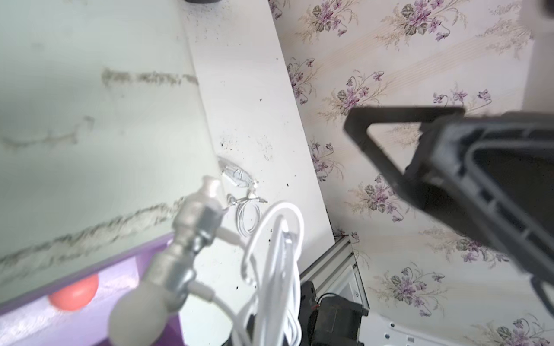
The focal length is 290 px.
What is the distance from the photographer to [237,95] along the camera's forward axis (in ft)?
1.853

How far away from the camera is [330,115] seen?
77.3cm

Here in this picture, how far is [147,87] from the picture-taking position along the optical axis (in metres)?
0.162

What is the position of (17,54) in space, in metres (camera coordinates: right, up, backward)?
(-0.111, 0.047, -0.116)

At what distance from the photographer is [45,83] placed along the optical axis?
4.82 inches

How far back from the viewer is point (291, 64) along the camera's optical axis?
81.0 centimetres

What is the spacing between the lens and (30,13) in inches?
4.80

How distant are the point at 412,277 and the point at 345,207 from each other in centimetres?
21.6

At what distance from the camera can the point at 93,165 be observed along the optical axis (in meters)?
0.134

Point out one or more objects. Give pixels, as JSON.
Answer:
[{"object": "white cable", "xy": [273, 267]}, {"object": "earbud", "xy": [138, 320]}]

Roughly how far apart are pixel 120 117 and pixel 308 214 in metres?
0.561

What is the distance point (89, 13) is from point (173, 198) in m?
0.101

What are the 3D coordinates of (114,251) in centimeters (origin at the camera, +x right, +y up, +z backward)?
(-7.8, -3.5, -13.6)

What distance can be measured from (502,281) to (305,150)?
1.566ft

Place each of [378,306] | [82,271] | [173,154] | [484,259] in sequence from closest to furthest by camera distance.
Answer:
[82,271], [173,154], [484,259], [378,306]

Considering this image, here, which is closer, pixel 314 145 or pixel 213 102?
pixel 213 102

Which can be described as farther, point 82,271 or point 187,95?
point 187,95

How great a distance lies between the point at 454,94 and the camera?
614mm
